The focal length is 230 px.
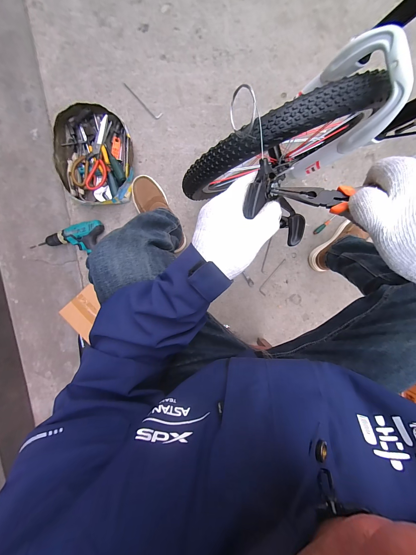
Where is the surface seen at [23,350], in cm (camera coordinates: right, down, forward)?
(-67.7, 26.8, 85.8)

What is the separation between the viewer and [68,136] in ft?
2.440

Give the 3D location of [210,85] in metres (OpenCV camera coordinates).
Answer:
(0.010, -0.675, 0.803)

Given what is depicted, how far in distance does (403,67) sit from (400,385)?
1.607 ft

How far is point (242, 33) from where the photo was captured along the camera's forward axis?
781 millimetres

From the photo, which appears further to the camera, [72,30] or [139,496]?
[72,30]

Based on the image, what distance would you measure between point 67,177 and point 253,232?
74.5 centimetres

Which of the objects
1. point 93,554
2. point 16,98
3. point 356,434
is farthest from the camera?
point 16,98

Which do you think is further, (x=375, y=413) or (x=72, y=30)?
(x=72, y=30)

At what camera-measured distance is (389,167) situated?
20.4cm

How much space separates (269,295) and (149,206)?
0.532 m

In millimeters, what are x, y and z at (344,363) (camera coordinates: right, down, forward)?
(255, 161, 434)

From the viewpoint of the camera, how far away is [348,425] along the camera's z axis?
0.216 meters

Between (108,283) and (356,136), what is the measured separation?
0.486 metres

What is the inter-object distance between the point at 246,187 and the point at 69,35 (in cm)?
93.3

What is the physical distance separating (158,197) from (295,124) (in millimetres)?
491

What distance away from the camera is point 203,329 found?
0.406 metres

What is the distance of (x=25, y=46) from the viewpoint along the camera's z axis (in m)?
0.732

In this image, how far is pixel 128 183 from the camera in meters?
0.746

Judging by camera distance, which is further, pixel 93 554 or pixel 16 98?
pixel 16 98

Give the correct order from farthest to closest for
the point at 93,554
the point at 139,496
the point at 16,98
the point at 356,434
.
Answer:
the point at 16,98 > the point at 356,434 > the point at 139,496 > the point at 93,554

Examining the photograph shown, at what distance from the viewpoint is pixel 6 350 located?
80.7 centimetres

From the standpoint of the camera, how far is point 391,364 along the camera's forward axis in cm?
40.5
